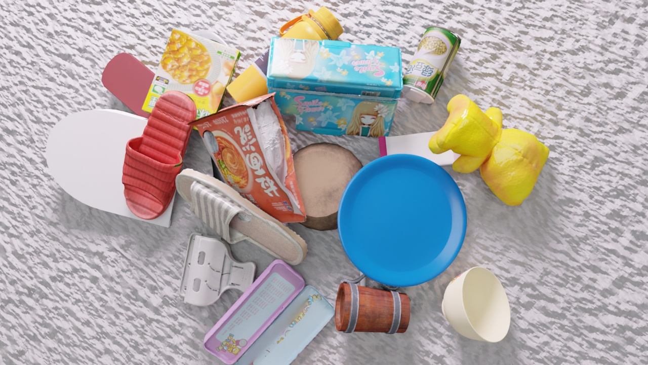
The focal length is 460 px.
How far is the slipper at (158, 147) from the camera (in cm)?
84.0
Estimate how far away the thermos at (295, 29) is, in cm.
85.5
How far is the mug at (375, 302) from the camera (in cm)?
79.1
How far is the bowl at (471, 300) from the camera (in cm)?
76.4
